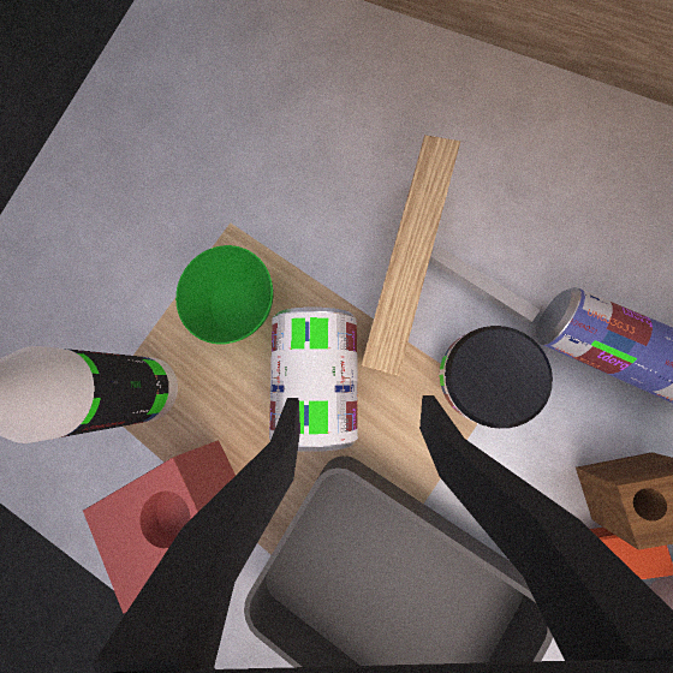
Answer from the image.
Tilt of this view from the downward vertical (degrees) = 10
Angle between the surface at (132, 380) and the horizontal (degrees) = 90
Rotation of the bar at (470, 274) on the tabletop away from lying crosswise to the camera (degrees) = 37
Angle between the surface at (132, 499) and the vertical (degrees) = 90
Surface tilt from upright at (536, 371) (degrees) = 90
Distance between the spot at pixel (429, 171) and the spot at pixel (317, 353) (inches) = 7
